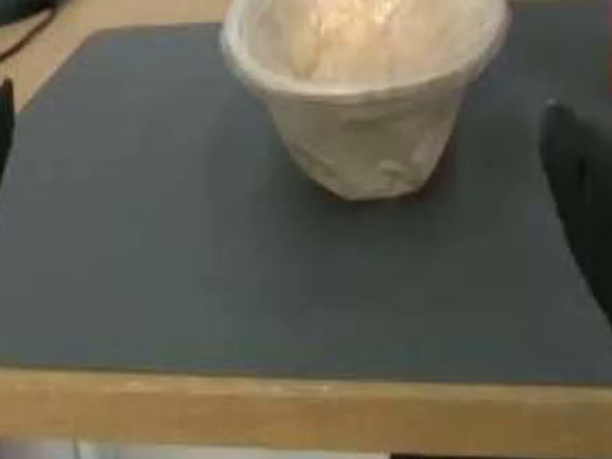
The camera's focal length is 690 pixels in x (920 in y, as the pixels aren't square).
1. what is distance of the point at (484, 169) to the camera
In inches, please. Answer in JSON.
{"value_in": 15.4}
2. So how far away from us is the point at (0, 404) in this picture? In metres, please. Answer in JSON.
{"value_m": 0.303}
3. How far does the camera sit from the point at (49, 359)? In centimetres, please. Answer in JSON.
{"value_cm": 29.8}
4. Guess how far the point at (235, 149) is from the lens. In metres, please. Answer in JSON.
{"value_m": 0.430}
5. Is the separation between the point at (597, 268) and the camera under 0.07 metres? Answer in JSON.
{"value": false}
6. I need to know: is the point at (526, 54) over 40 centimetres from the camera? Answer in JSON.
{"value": true}
